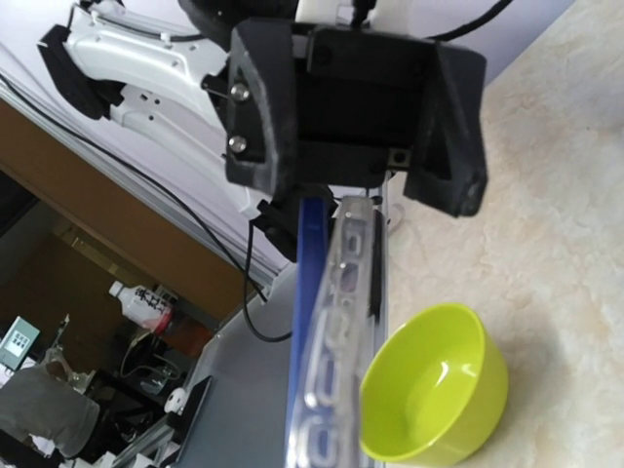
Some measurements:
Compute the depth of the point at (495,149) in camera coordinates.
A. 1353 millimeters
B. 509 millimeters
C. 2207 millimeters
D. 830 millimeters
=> B
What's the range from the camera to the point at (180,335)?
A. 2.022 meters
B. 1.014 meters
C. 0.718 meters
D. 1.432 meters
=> B
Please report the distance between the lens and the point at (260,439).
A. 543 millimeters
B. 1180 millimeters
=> A
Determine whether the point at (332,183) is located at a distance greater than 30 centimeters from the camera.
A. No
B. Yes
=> A
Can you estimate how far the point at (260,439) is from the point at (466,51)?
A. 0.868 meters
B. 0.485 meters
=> B
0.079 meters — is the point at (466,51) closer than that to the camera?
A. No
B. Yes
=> A
